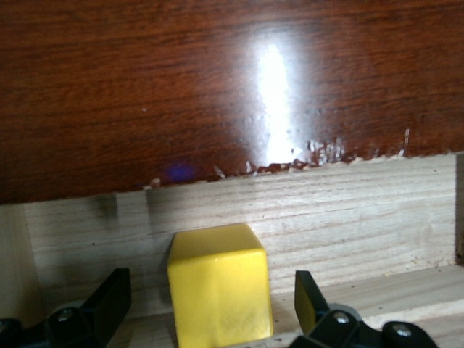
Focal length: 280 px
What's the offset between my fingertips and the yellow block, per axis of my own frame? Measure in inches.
0.1 inches to the right, 0.7 inches up and 0.9 inches back.
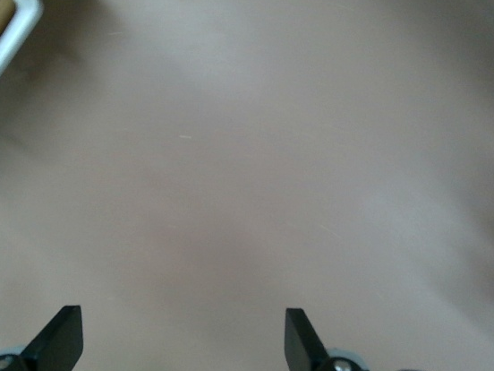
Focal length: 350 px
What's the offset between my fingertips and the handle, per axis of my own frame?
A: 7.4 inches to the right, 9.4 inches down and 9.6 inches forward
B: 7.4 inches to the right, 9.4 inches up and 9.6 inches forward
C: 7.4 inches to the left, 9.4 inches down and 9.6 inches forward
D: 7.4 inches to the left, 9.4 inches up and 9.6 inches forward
D
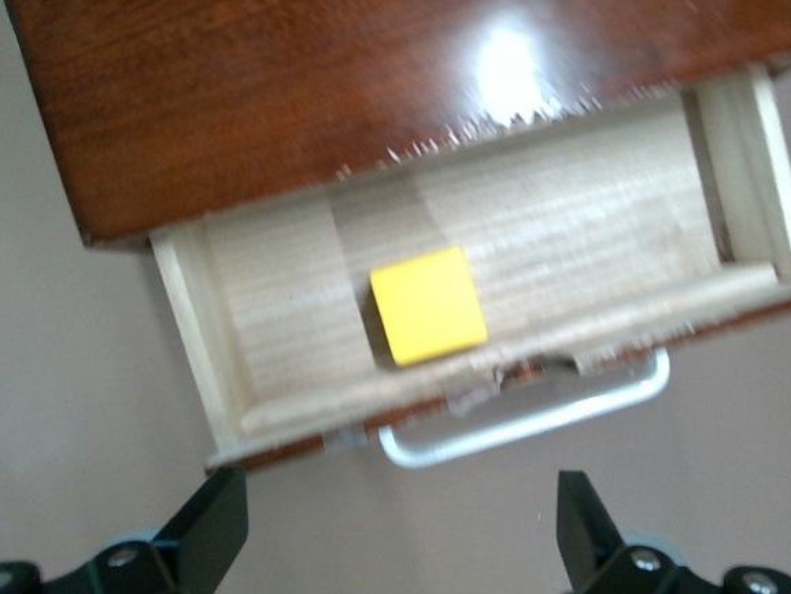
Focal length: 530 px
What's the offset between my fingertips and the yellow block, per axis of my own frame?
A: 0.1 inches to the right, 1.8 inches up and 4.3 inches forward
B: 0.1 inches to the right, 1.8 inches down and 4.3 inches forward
A
